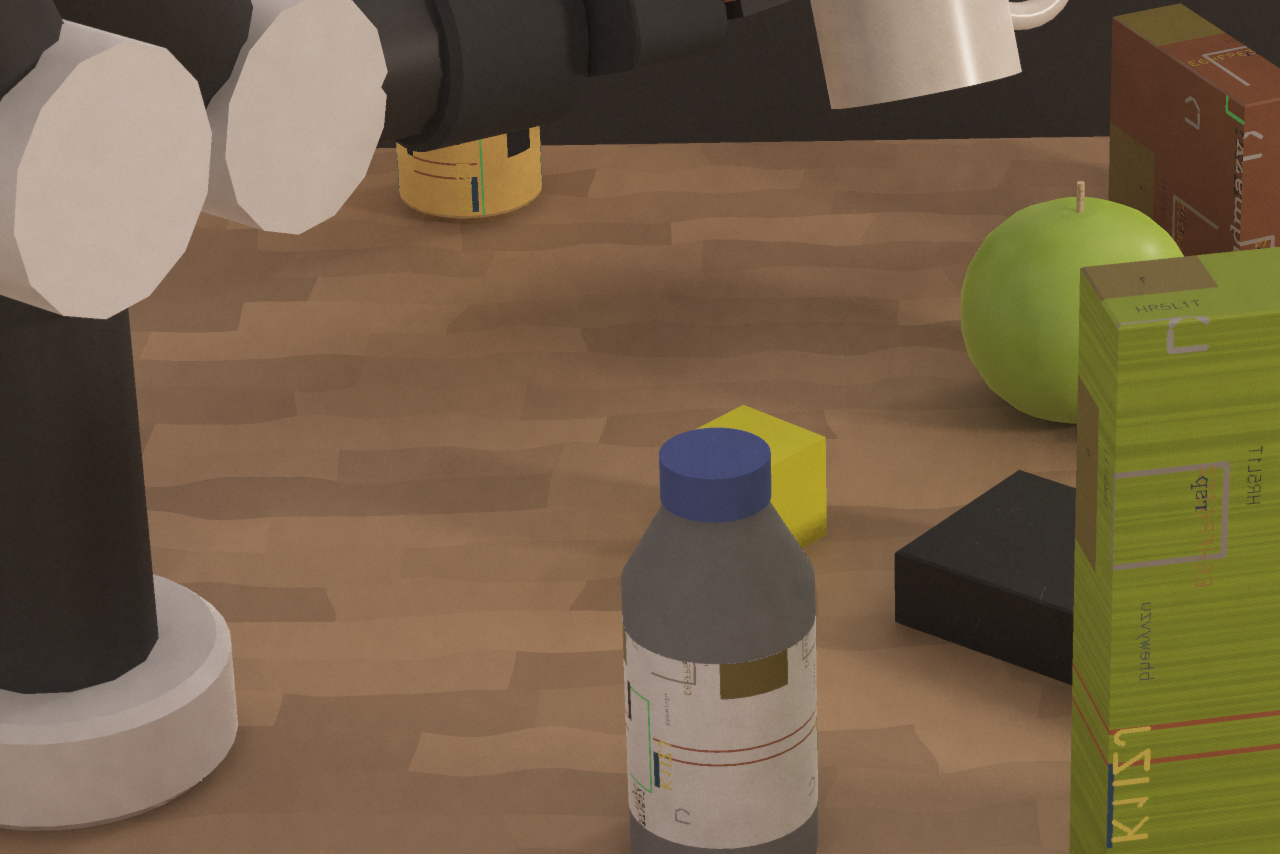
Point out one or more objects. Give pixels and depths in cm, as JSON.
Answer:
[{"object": "box", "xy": [1194, 131], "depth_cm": 151.8}]

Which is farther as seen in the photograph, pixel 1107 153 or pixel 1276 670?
pixel 1107 153

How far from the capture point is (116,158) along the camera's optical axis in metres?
1.16

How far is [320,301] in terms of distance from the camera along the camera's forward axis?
1536 millimetres

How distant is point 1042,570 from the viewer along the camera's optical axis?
129.5 centimetres

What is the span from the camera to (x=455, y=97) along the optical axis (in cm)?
138.6

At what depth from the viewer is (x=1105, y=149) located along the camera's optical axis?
1.64m

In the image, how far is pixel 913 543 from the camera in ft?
4.30

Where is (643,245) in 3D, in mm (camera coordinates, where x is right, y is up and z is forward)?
(1, 66, 1570)

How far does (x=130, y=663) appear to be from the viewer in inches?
48.74

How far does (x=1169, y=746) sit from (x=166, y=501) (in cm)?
39.7

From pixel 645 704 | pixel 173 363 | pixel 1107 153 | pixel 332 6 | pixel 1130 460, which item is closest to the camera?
pixel 1130 460

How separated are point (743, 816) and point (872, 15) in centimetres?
40.3

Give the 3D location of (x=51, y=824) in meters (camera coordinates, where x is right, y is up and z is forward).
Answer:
(-0.166, -0.112, 1.223)

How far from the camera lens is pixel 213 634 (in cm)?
125.6

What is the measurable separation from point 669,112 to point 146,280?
30.08 inches

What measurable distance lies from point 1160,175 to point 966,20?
0.345 ft

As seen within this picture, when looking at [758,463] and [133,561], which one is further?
[133,561]
